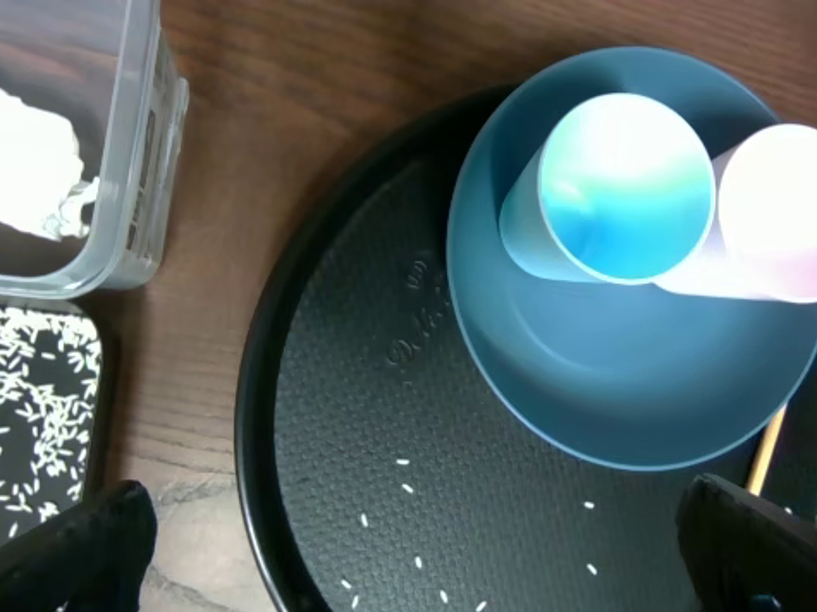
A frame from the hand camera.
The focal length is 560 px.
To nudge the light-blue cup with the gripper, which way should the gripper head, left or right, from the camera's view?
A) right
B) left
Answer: A) right
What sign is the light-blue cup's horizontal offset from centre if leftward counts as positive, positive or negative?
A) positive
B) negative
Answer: B) negative
